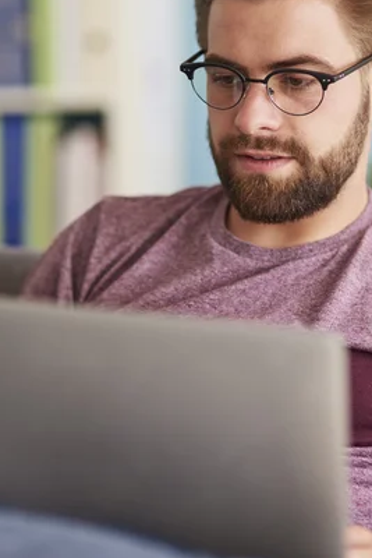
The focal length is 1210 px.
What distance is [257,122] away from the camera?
1.32m

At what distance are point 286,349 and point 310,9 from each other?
2.36 feet

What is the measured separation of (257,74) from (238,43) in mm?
40

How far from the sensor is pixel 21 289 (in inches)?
63.1

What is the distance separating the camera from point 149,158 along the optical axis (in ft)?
10.0

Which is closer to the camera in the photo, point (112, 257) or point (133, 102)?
point (112, 257)

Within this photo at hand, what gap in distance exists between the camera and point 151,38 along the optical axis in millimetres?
3054

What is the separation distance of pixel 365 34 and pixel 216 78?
6.9 inches

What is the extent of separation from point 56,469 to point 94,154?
7.52 feet

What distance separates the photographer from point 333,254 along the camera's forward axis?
1.35m

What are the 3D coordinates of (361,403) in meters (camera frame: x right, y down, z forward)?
(0.18, 0.13, 1.24)

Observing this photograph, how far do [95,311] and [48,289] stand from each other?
0.74 m

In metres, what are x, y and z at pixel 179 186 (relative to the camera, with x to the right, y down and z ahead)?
(-0.02, -0.25, 3.22)

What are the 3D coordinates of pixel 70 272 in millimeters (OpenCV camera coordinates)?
(-143, -8, 1491)

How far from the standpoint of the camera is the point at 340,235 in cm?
136

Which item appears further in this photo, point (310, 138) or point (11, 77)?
point (11, 77)

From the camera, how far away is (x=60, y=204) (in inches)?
118

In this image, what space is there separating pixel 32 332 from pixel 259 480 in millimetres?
170

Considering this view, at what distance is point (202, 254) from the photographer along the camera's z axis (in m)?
1.41

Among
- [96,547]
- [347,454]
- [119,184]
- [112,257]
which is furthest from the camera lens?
[119,184]

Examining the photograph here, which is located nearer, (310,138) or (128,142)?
(310,138)

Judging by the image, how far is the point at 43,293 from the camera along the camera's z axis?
149 cm

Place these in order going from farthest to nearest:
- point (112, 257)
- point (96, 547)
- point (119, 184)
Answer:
1. point (119, 184)
2. point (112, 257)
3. point (96, 547)
